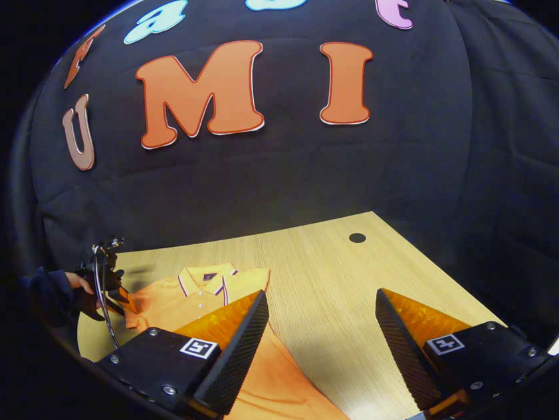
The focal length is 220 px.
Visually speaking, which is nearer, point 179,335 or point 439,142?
point 179,335

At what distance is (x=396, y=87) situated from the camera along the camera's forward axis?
47.0 cm

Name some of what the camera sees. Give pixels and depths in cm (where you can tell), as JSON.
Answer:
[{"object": "black cloth wall", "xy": [421, 173], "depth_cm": 66.6}, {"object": "shirt", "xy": [282, 386]}]

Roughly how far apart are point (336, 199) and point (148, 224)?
65.6 cm

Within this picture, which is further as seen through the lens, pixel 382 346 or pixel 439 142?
pixel 439 142

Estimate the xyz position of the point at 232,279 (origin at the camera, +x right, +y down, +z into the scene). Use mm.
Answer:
(-124, 196, 506)

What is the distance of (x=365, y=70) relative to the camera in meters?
0.435

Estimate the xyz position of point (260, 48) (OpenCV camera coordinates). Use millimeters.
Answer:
(-73, -451, 386)

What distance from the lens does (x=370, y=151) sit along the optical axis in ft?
1.956

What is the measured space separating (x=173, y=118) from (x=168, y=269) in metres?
0.482

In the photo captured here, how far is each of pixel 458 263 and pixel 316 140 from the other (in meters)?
0.834

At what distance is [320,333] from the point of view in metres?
0.341

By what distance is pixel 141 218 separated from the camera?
2.026ft

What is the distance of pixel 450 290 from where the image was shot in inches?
13.56

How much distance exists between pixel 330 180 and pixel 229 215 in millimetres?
338

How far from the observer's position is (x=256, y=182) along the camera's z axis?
61.2cm

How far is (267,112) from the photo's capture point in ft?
1.624

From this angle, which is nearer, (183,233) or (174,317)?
(174,317)
